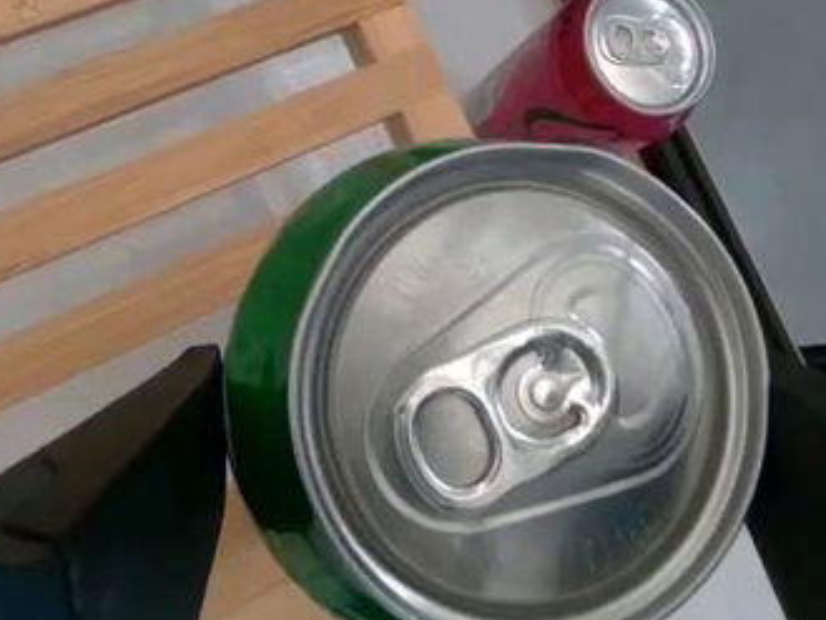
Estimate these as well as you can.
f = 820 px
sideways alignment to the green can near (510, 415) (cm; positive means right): +0.1
